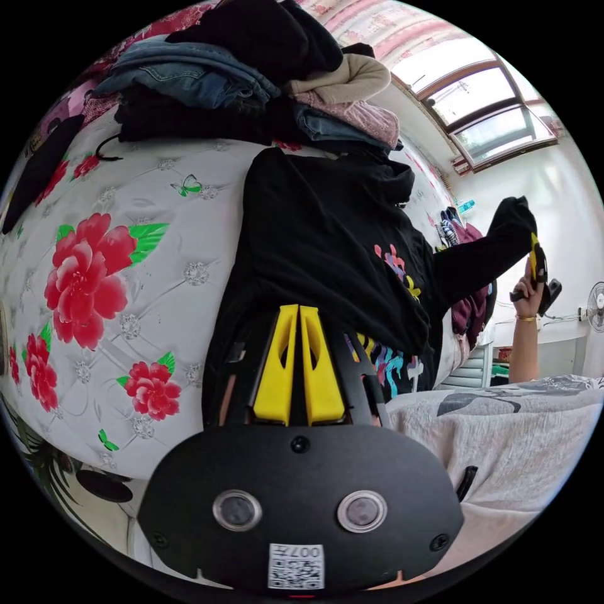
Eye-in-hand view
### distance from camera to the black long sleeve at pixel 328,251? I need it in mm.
319 millimeters

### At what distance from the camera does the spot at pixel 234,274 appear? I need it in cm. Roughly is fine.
25 centimeters

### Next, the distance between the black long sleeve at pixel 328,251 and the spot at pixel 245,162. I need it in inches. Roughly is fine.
11 inches

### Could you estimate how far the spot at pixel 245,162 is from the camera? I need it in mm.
293 millimeters

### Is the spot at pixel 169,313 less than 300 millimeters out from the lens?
yep

